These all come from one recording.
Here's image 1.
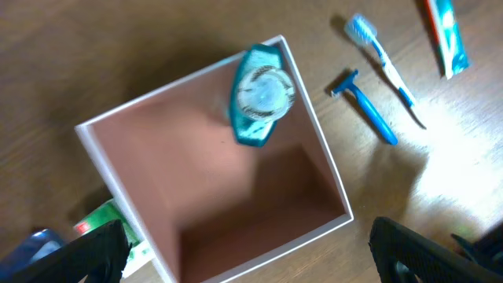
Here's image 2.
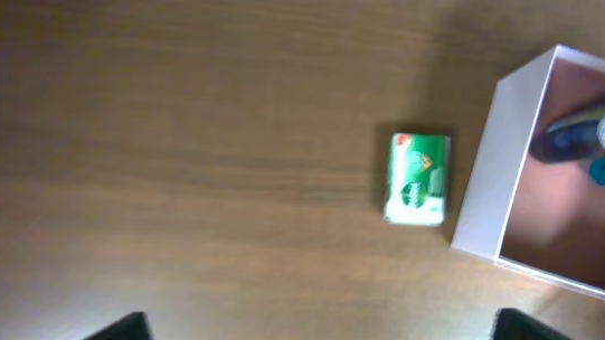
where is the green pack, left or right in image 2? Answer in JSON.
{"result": "right"}
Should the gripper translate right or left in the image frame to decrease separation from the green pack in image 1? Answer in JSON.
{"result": "left"}
